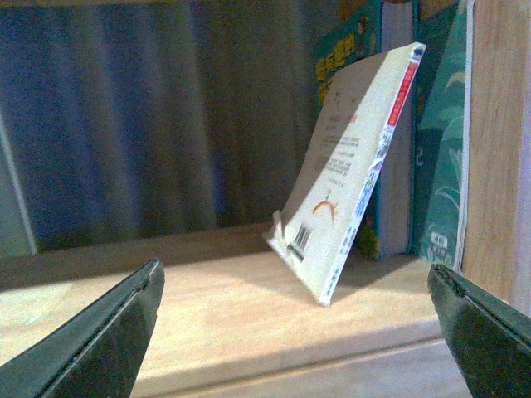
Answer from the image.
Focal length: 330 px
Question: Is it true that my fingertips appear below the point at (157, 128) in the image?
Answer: yes

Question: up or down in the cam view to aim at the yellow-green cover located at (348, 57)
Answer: up

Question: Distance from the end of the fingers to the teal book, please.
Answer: 9.4 in

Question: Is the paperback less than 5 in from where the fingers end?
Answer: no

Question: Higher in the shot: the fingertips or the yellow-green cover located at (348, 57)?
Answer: the yellow-green cover located at (348, 57)

